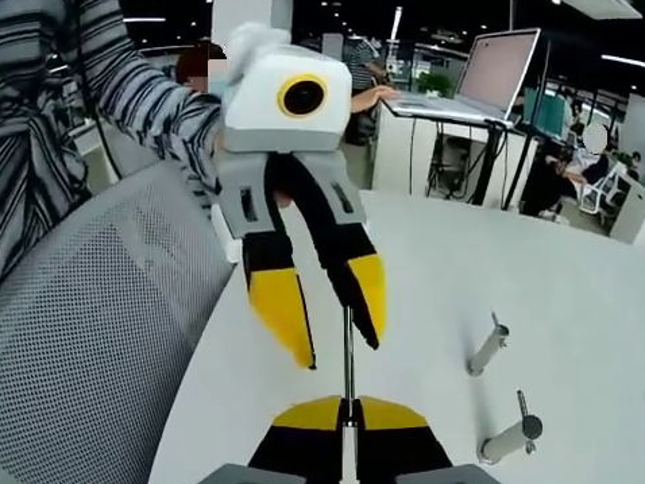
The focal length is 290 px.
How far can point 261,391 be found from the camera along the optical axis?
0.212 metres

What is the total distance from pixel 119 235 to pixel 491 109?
69.5 cm

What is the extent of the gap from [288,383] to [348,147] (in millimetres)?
3474

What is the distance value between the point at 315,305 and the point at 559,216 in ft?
8.150

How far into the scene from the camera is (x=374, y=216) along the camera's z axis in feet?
1.485

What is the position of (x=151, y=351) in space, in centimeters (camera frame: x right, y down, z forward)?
(-17.0, 10.2, 23.0)

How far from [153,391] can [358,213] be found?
0.818 ft

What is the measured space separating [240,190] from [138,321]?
18.5 centimetres

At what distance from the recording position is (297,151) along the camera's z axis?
178 millimetres

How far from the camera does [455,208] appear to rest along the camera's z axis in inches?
19.59

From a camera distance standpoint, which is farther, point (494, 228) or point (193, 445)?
point (494, 228)

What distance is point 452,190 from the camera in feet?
7.611

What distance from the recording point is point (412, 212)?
0.472m

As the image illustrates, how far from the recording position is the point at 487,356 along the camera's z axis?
202 millimetres

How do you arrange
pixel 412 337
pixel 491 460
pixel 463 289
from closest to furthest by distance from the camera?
pixel 491 460
pixel 412 337
pixel 463 289

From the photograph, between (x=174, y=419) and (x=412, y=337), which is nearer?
(x=174, y=419)

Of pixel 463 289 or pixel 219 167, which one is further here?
pixel 463 289

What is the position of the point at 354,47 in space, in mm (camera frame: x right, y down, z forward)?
(419, -2851, 3446)

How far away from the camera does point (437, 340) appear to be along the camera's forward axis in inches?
10.10

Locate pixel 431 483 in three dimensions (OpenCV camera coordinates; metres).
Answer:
(0.024, 0.053, 0.043)

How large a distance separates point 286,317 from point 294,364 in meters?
0.140

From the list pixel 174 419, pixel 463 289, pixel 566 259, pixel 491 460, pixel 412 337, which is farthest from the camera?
pixel 566 259

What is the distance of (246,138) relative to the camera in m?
0.154
